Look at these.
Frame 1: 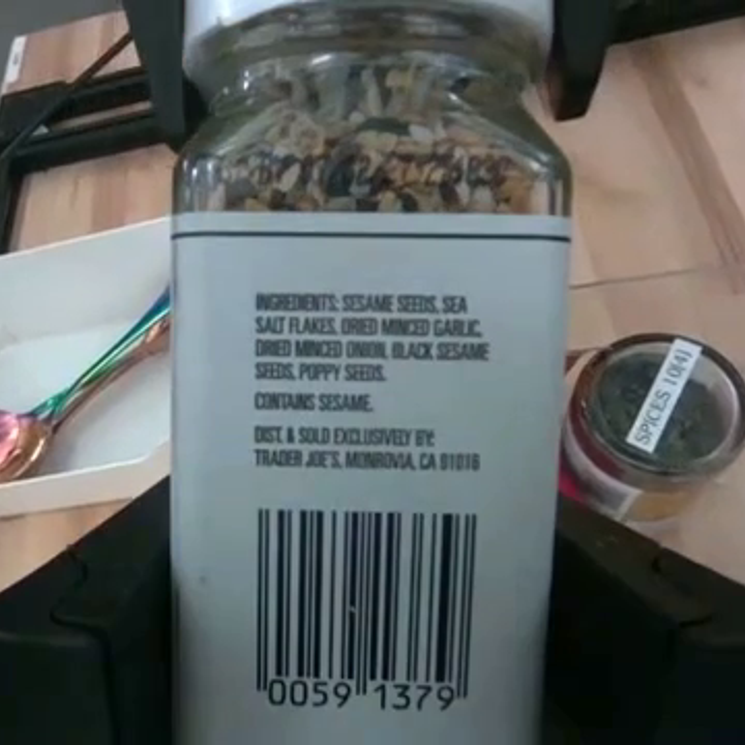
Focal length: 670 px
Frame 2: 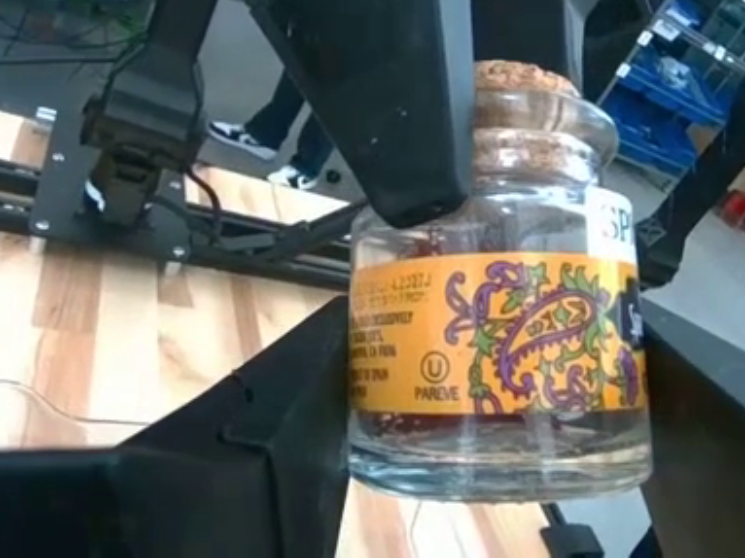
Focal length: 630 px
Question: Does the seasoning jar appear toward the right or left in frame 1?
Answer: right

